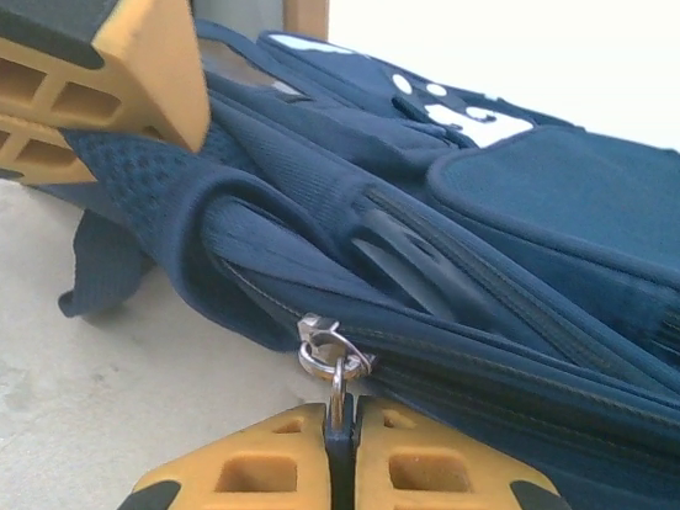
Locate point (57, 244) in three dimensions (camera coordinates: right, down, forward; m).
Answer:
(-0.162, -0.006, 0.277)

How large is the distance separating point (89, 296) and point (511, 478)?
0.207 metres

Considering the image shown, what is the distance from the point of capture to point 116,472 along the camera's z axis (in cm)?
17.1

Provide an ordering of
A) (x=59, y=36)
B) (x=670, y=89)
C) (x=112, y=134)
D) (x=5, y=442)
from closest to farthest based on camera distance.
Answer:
(x=59, y=36) → (x=112, y=134) → (x=5, y=442) → (x=670, y=89)

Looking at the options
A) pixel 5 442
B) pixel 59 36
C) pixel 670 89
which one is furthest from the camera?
pixel 670 89

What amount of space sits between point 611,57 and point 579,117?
66 millimetres

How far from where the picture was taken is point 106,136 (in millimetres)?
96

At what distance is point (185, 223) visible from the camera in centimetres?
9.1

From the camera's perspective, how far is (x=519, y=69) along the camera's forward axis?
21.26 inches

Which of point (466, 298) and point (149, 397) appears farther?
point (149, 397)

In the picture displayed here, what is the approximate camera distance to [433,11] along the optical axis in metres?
0.566

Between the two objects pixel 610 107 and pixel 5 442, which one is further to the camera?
pixel 610 107

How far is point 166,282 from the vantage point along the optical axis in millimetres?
255

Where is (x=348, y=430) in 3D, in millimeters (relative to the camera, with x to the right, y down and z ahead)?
(1, 29, 80)

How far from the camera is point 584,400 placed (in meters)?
0.086

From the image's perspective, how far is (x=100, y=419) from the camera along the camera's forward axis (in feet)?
0.616

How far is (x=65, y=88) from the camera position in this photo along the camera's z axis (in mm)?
87

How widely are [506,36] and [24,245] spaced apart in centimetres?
50.5

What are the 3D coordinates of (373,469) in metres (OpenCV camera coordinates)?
(0.005, 0.030, 0.067)

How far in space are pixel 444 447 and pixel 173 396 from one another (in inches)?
6.04

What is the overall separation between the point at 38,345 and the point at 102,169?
159 mm

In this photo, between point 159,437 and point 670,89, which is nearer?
point 159,437

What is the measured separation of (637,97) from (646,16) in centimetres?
7.6
